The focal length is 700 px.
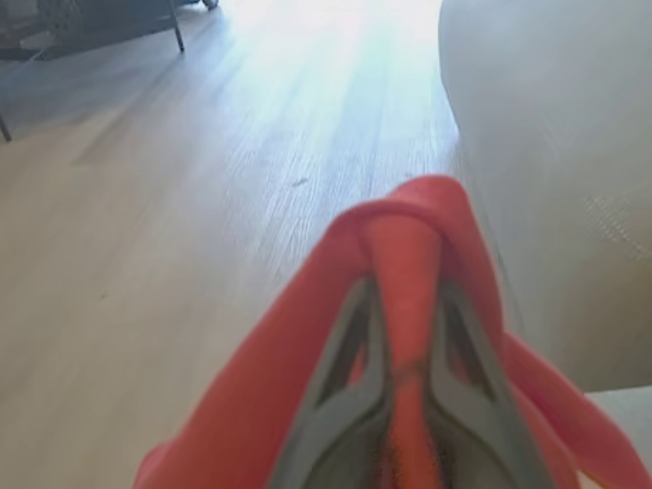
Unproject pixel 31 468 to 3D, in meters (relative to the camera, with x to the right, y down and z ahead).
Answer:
(-0.364, 0.280, 0.905)

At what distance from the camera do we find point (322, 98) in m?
1.81

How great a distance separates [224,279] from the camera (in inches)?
46.40

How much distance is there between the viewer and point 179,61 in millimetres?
2272

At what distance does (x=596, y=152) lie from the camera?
637mm

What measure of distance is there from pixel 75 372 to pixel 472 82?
2.396 feet

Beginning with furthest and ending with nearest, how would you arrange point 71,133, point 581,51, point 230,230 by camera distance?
point 71,133 > point 230,230 > point 581,51

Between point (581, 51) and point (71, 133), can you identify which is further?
point (71, 133)

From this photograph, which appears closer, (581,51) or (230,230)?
(581,51)

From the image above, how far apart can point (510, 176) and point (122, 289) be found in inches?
27.72

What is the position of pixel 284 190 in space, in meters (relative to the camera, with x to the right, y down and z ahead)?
(-0.081, -0.109, 1.418)

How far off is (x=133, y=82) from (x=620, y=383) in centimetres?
188.4

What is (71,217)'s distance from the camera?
57.68 inches

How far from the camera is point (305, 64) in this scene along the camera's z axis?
205.4 centimetres

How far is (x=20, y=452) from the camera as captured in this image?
929 mm

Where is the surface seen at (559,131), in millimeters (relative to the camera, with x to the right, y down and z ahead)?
(242, -118, 699)

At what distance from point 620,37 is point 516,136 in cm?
21.7

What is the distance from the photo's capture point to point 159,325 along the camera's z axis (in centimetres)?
110.7

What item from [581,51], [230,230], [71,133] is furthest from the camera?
[71,133]

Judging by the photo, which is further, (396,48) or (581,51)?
(396,48)

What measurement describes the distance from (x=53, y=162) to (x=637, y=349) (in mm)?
1508

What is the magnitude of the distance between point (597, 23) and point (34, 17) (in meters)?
2.38

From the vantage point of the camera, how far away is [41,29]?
2.64 m
